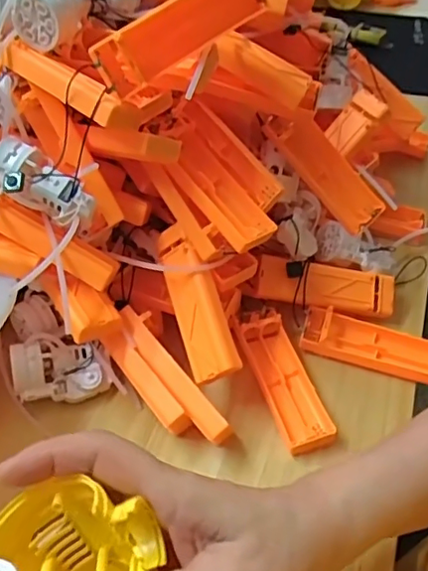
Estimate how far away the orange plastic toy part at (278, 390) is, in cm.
40.7
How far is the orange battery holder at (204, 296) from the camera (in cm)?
38.8
